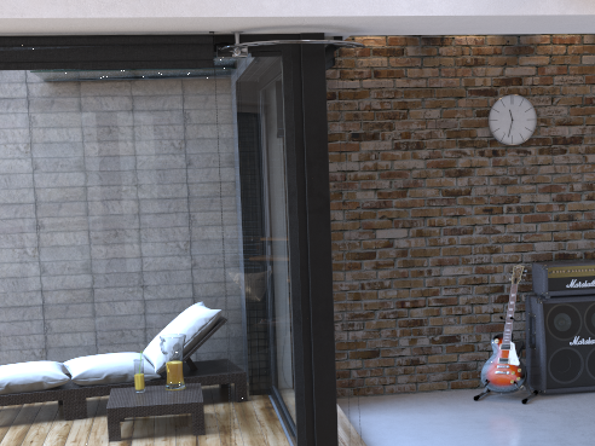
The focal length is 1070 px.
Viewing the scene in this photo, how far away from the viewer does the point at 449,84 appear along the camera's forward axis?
7.74 m

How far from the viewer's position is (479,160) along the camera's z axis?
779 centimetres

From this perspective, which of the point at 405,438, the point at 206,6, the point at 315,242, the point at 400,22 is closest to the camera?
the point at 206,6

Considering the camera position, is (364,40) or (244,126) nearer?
(244,126)

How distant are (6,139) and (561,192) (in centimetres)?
445

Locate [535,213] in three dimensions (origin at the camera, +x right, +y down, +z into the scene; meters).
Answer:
(1.75, -0.07, 7.86)

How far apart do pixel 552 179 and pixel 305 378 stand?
388 centimetres

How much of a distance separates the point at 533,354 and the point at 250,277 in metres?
3.66

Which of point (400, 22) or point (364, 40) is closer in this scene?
point (400, 22)

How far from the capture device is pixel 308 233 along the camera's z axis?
14.9ft

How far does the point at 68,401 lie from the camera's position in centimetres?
485

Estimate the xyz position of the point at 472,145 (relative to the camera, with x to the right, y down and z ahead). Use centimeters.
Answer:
(127, -56, 778)

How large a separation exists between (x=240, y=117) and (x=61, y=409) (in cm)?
154

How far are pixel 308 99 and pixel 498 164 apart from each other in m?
3.58

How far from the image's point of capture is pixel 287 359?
15.3 ft

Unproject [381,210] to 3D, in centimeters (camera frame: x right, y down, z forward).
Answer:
(61, -9, 773)

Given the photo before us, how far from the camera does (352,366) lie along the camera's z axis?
776 cm

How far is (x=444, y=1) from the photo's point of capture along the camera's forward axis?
4061 millimetres

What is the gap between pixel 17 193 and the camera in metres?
4.82

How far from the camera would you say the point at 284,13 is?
3.99 metres

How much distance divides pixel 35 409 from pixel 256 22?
2.04 metres

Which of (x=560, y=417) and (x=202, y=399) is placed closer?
(x=202, y=399)

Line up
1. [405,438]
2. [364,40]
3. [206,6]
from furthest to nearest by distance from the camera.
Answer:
[364,40]
[405,438]
[206,6]
